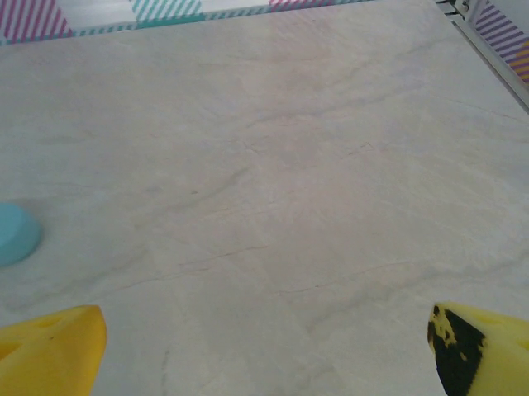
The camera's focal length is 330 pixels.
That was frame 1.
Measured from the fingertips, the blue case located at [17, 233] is 202 millimetres away.
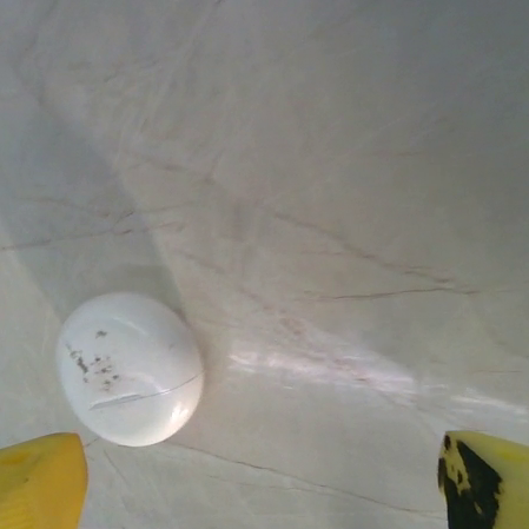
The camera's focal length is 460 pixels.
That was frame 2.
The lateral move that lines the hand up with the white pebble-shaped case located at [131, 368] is 38 millimetres to the left.
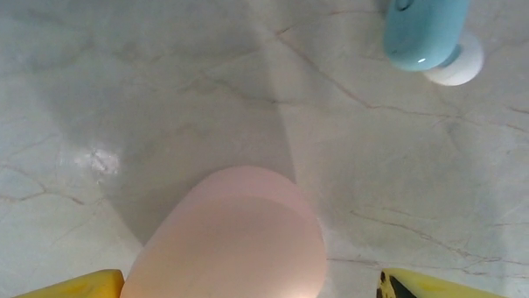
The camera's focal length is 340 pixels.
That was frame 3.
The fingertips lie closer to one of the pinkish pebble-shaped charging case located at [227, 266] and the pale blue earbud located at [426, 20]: the pinkish pebble-shaped charging case.
